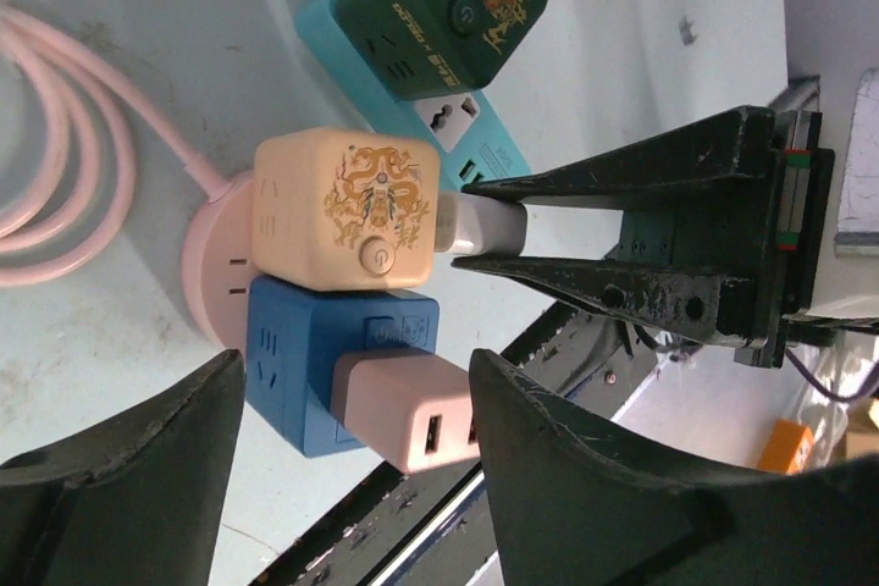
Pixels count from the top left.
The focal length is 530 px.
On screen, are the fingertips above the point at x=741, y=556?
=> yep
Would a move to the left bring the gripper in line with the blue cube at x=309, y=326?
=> yep
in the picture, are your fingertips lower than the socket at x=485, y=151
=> yep
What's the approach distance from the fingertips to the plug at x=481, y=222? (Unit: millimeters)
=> 87 mm
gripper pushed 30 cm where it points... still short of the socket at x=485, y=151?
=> nope
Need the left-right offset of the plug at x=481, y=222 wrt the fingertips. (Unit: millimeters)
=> 53 mm to the right
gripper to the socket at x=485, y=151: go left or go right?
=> right
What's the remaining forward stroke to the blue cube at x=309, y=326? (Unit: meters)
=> 0.026 m
